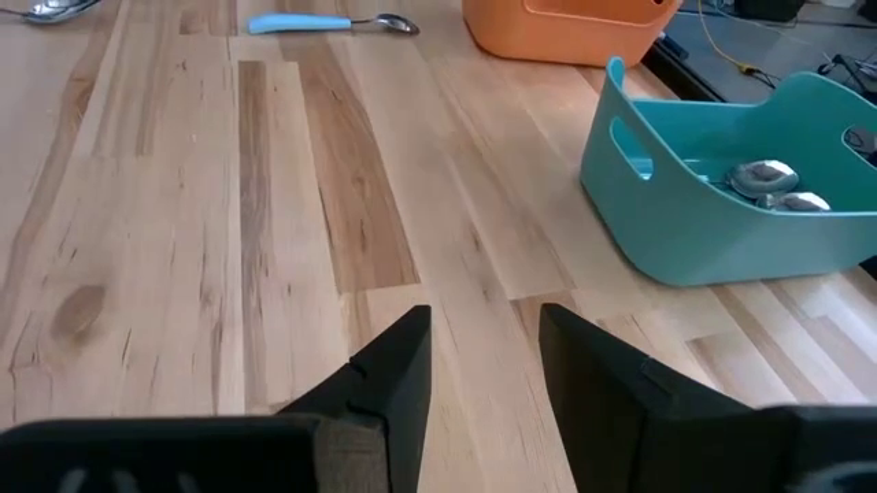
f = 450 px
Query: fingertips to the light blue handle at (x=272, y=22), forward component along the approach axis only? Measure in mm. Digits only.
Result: 321
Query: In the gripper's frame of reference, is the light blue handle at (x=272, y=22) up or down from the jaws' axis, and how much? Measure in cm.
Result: up 10.3
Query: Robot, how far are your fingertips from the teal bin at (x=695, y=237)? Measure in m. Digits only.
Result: 0.171
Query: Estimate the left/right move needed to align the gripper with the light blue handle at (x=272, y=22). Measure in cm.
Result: left 15.9
